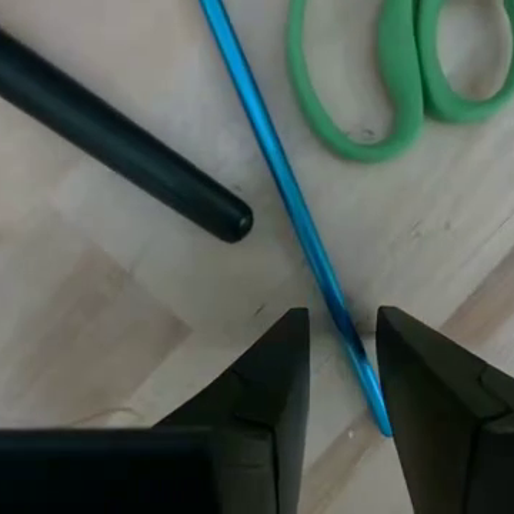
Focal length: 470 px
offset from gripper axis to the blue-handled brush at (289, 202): Left: 0.6 in and up: 1.2 in
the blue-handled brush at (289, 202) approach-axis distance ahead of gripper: 0.2 in
